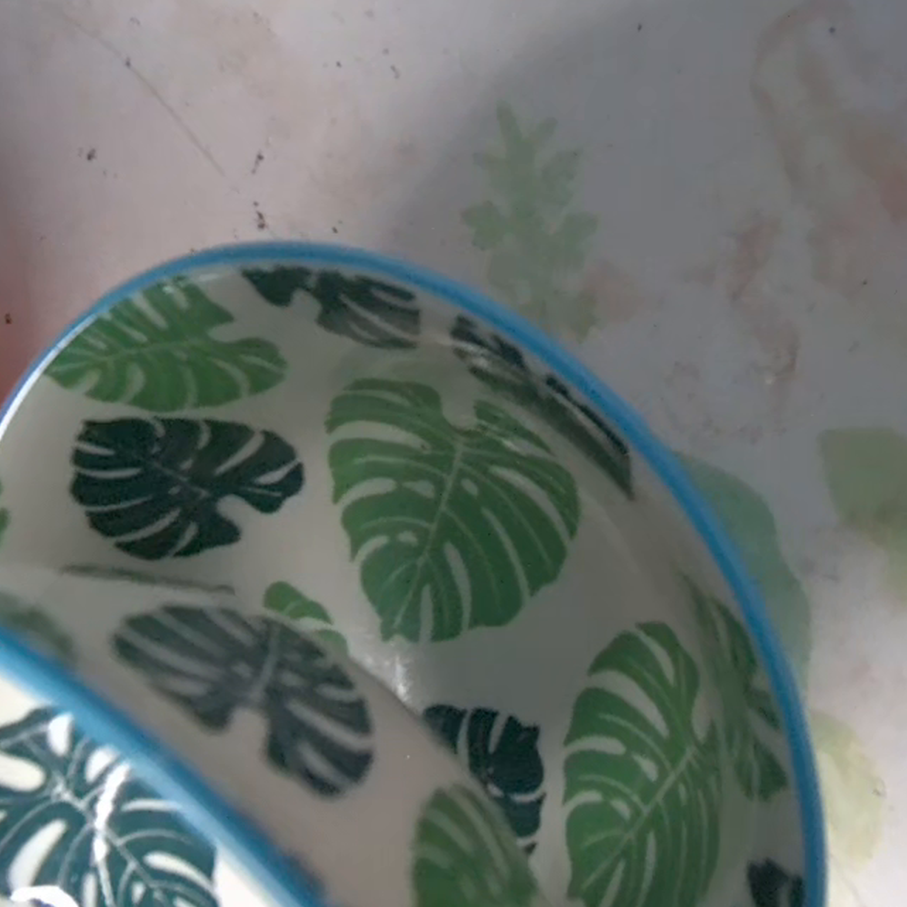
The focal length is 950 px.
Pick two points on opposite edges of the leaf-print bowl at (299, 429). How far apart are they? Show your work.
Actual span ~ 10.5 cm
Edge pixels: (84, 317), (823, 872)
Span in the image = sqrt((823 - 84)**2 + (872 - 317)**2) = 924 px
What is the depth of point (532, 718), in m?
0.153
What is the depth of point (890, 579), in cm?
14.2
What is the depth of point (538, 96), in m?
0.150
